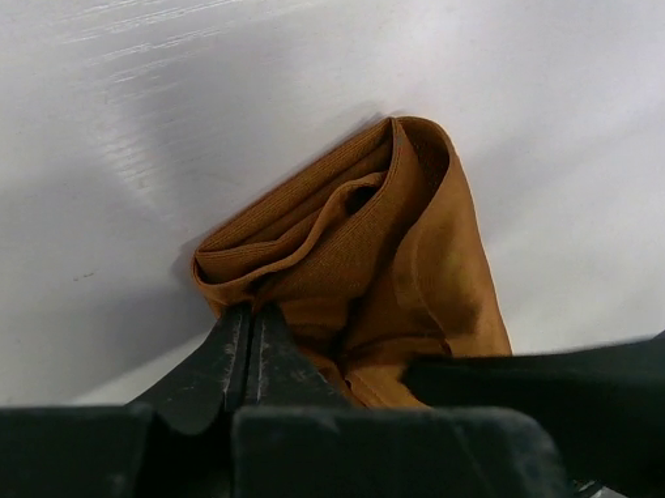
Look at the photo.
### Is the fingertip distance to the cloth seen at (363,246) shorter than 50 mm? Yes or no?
Yes

